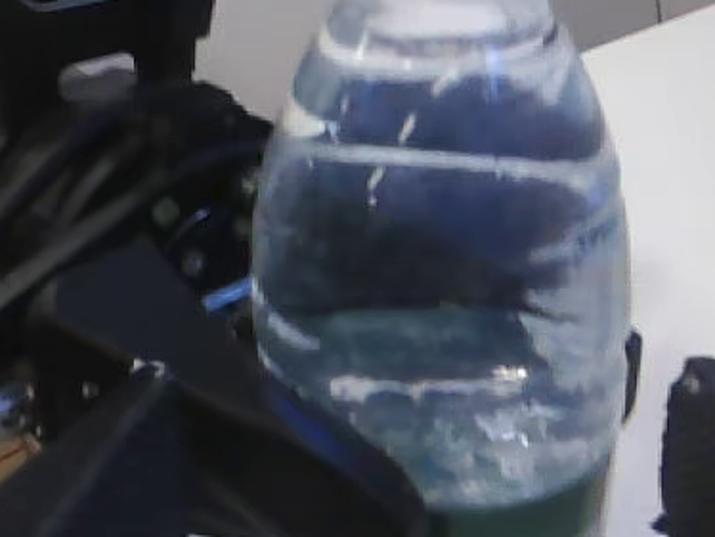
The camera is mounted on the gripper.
Which has the larger depth value, point (658,291) or point (324,367)?
[A] point (324,367)
[B] point (658,291)
B
Point (671,501) — depth?
[A] 29.9 centimeters
[B] 18.6 centimeters
[C] 7.1 centimeters
[D] 11.5 centimeters
D
What distance is point (442,455) from the camera at?
[A] 13.8 centimeters
[B] 4.8 centimeters
[C] 8.1 centimeters
[D] 23.5 centimeters
A
